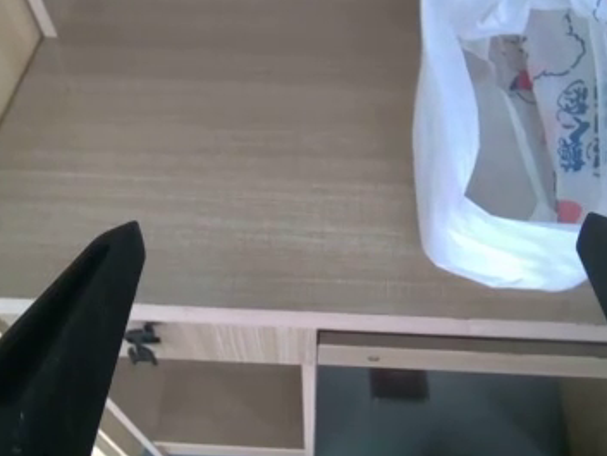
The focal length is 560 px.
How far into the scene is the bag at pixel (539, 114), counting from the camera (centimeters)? ~56.4cm.
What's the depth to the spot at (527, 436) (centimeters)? ~109.8cm.
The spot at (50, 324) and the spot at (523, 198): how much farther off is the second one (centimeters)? ~42.2cm.
